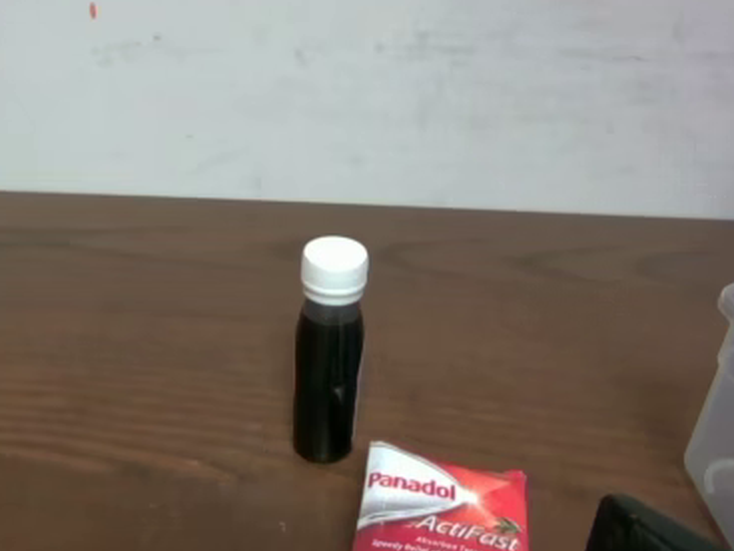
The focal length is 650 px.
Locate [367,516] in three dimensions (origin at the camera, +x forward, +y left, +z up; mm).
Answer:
(263, 0, -98)

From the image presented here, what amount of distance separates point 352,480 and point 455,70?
0.374m

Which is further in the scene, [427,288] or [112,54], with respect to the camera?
[112,54]

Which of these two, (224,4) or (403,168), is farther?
(403,168)

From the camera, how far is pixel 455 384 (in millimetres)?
399

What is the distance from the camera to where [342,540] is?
29.1 centimetres

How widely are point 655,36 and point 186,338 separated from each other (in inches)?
17.34

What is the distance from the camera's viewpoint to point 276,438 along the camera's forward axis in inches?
13.46

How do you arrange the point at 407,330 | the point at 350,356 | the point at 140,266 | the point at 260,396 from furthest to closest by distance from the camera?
1. the point at 140,266
2. the point at 407,330
3. the point at 260,396
4. the point at 350,356

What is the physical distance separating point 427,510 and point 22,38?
0.512 m

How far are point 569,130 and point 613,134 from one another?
0.038 m

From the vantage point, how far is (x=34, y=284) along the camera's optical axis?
1.493 ft

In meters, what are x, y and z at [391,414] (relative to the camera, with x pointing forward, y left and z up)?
(0.370, -0.013, -0.079)

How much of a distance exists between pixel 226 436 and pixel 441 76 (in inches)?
14.40

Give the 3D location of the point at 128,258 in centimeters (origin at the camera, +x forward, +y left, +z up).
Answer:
(50.0, 19.2, 1.4)

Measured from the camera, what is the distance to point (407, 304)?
473 millimetres

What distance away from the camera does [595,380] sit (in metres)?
0.415

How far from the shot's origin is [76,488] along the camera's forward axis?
0.297 metres

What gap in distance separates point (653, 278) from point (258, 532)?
38.1 cm

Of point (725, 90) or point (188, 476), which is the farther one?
point (725, 90)

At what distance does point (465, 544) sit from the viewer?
0.254 meters

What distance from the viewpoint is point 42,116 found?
0.562 meters

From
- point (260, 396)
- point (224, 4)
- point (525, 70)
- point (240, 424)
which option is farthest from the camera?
point (525, 70)
